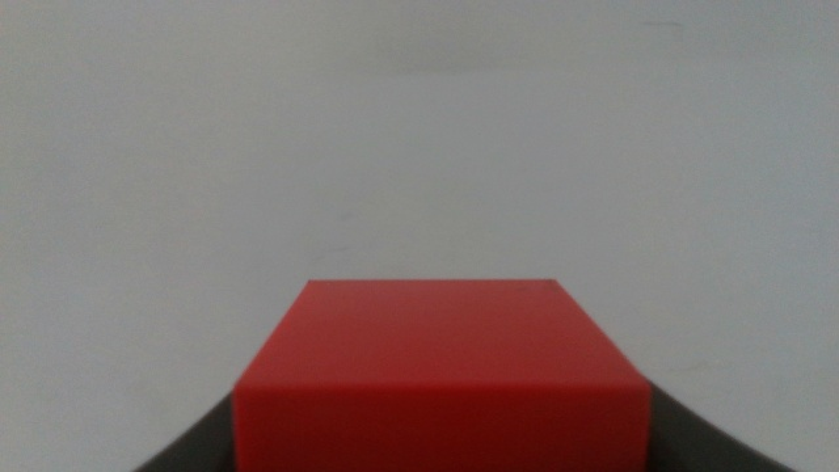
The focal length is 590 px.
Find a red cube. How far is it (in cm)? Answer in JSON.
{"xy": [441, 375], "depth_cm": 8.3}
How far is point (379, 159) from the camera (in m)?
0.233
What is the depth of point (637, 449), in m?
0.084
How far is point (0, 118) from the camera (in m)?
0.222
